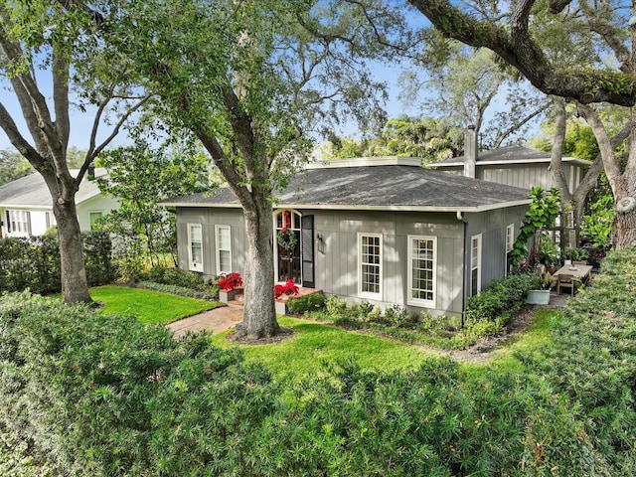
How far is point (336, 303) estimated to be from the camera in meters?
10.3

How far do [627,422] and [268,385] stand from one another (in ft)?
8.01

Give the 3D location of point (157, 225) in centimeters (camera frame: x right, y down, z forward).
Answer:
(-607, -51, 1573)

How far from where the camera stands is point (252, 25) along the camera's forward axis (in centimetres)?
749

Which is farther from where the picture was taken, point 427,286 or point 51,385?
point 427,286

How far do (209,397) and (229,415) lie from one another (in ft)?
0.76

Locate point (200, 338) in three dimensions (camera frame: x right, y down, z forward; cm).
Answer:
(-115, 97, 406)

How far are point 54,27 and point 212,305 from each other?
24.2ft

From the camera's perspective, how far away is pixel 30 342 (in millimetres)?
4184

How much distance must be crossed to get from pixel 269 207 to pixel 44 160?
6.16 m

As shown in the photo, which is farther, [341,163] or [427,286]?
[341,163]

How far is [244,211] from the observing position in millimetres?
8242

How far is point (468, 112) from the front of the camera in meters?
26.0

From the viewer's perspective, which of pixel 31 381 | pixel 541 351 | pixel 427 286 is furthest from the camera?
pixel 427 286

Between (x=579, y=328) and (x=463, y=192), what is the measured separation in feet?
22.5

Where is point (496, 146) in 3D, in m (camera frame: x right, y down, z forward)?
(11.65, -6.00, 27.17)

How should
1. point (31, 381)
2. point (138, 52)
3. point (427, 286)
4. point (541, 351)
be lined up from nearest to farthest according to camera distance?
point (541, 351)
point (31, 381)
point (138, 52)
point (427, 286)

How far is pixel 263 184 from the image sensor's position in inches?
309

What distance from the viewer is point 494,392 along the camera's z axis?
2734 millimetres

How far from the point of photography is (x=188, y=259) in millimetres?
14398

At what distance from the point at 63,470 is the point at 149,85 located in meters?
5.00

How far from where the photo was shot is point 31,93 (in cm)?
897

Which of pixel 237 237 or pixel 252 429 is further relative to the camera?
pixel 237 237
